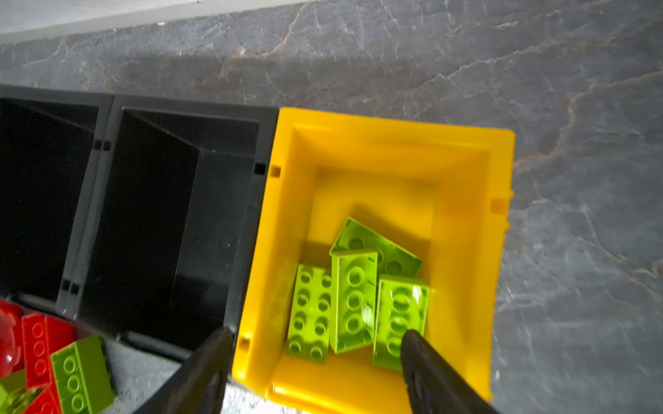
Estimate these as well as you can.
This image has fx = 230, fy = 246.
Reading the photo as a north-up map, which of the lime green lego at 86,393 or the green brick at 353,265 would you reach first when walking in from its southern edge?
The lime green lego.
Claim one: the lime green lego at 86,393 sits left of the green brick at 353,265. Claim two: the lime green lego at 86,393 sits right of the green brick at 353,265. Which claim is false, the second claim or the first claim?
The second claim.
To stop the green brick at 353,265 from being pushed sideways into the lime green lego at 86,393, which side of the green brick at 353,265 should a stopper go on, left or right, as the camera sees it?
Left.
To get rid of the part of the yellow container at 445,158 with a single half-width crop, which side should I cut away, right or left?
Right.
